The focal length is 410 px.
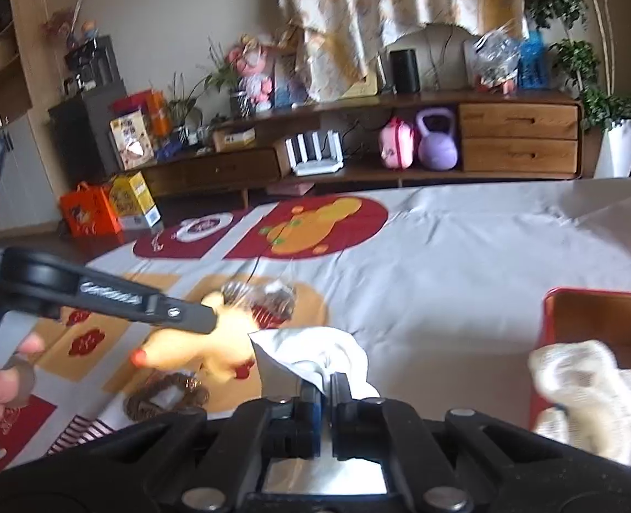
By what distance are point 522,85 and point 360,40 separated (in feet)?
2.45

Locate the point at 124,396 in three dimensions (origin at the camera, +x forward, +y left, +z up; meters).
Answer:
(0.338, 0.180, -0.128)

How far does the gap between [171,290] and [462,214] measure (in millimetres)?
402

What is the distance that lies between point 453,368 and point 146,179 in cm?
224.8

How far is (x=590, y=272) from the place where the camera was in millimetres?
371

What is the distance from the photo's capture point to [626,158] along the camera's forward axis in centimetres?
130.3

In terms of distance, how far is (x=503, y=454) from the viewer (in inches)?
2.69

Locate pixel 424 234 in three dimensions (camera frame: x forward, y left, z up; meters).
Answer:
(0.514, -0.139, 0.030)

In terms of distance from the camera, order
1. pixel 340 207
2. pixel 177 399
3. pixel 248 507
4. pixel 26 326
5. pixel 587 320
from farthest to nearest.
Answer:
pixel 340 207
pixel 177 399
pixel 587 320
pixel 26 326
pixel 248 507

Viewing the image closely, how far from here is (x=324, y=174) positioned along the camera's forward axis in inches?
74.08

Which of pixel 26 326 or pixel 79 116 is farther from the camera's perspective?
pixel 79 116

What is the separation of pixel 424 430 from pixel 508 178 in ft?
5.71

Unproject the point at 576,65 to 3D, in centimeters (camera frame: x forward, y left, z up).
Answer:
(129.5, -105.2, 80.4)

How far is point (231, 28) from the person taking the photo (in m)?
1.90

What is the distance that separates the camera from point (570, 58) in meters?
1.30

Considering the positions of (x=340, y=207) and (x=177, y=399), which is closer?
(x=177, y=399)

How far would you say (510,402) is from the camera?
0.860ft

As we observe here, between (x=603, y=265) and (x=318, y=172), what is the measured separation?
160.9 centimetres

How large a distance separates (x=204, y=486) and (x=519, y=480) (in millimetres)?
56

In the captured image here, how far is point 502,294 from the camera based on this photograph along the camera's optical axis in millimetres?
375

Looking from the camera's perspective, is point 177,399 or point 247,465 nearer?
point 247,465

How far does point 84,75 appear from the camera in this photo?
214.3 cm

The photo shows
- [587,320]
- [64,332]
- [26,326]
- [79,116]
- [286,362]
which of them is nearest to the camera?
[286,362]
